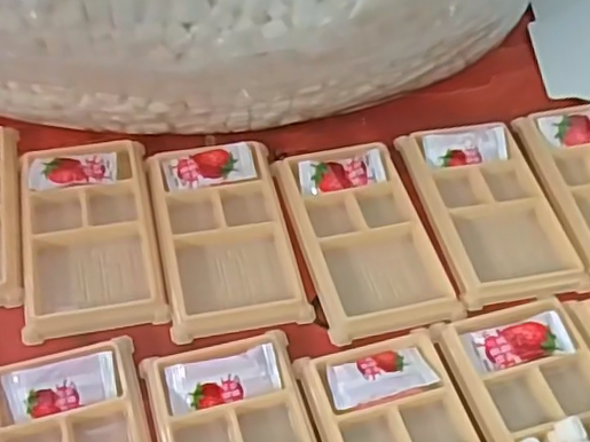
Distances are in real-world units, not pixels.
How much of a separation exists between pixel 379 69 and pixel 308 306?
0.160 metres

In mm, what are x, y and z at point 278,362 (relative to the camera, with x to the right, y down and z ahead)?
(-9, 76, 362)

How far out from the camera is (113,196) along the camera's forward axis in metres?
0.434

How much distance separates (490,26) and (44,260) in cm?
33.6

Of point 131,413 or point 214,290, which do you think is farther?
point 214,290

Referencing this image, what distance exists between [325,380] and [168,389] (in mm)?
82

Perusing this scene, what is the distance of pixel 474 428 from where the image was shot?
14.00 inches

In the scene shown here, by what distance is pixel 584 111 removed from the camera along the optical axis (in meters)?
0.489

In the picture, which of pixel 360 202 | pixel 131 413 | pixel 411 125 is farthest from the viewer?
pixel 411 125

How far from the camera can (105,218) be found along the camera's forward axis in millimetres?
425

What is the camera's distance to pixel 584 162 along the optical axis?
18.69 inches

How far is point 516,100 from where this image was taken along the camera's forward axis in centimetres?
51.9

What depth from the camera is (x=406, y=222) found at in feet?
1.426

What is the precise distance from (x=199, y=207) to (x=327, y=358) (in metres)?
0.128

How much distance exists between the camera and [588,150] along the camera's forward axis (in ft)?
1.565

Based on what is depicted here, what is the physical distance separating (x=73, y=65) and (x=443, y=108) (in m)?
0.260

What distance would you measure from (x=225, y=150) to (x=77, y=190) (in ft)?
0.313

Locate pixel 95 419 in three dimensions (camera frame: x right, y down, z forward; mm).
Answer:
(-103, 102, 343)

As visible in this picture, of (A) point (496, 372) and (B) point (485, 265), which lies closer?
(A) point (496, 372)

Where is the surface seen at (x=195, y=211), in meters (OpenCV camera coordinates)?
(-0.062, -0.005, 0.429)

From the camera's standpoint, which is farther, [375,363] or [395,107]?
[395,107]

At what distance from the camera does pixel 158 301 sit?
0.383 m

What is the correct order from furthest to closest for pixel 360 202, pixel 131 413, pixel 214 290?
1. pixel 360 202
2. pixel 214 290
3. pixel 131 413
